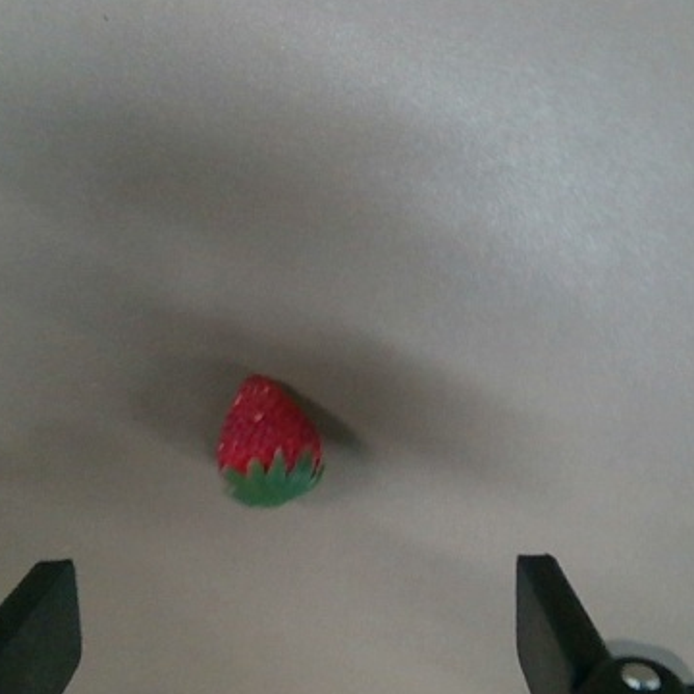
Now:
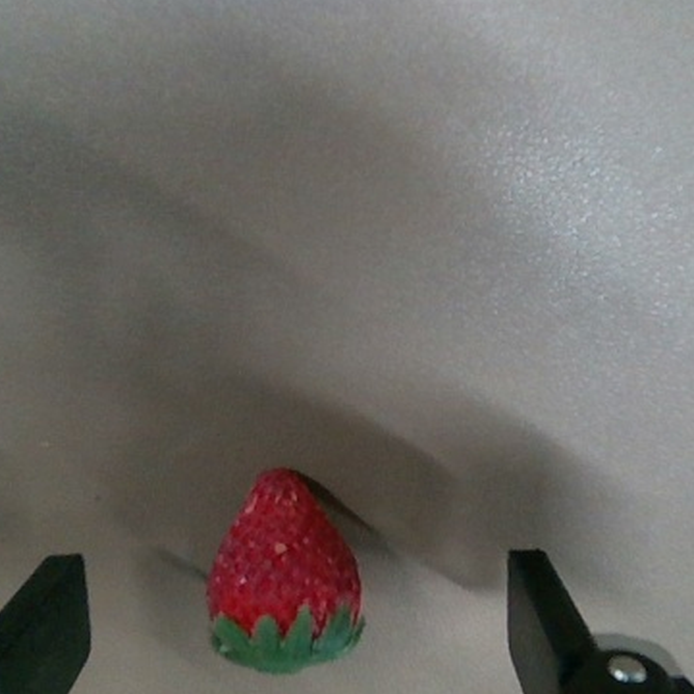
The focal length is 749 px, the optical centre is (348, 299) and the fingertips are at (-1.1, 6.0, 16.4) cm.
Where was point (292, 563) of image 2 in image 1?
[267, 425]
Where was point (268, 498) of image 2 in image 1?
[249, 391]
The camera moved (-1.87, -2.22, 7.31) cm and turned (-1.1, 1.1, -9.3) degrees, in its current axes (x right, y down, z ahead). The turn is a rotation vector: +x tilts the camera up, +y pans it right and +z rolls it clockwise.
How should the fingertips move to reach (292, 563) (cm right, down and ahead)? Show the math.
Match in image 1: (267, 425)
Lens distortion: small
Corrected for the turn = (267, 425) rotated by (1.1, -1.1, 9.3) degrees = (235, 395)
Shift in y = 395 - 563 = -168 px
Pixels from centre = 395 - 299 = 96 px
Depth = (focal length * move down - pixels from centre * move ahead) / shift = (749 * (-2.22) - 96 * 7.31) / (-168) = (-1662.78 - 701.76) / (-168) = -2364.54 / (-168) = 14.1 cm
Right of the camera = (x - centre x) * depth / focal length = (292 - 348) * 14.1 / 749 = -1.1 cm
Down from the camera = (y - centre y) * depth / focal length = (563 - 299) * 14.1 / 749 = 5.0 cm
Offset = (right, down, depth) - fingertips = (-1.1, 5.0, 14.1) - (-1.1, 6.0, 16.4) = (0.0, -1.0, -2.3) cm
Between the fingers? maybe
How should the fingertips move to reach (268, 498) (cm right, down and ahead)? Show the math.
Match in image 1: (249, 391)
Lens distortion: small
Corrected for the turn = (249, 391) rotated by (1.1, -1.1, 9.3) degrees = (222, 358)
Shift in y = 358 - 498 = -140 px
Pixels from centre = 358 - 299 = 59 px
Depth = (focal length * move down - pixels from centre * move ahead) / shift = (749 * (-2.22) - 59 * 7.31) / (-140) = (-1662.78 - 431.29) / (-140) = -2094.07 / (-140) = 15.0 cm
Right of the camera = (x - centre x) * depth / focal length = (268 - 348) * 15.0 / 749 = -1.6 cm
Down from the camera = (y - centre y) * depth / focal length = (498 - 299) * 15.0 / 749 = 4.0 cm
Offset = (right, down, depth) - fingertips = (-1.6, 4.0, 15.0) - (-1.1, 6.0, 16.4) = (-0.5, -2.0, -1.4) cm
Between the fingers? no
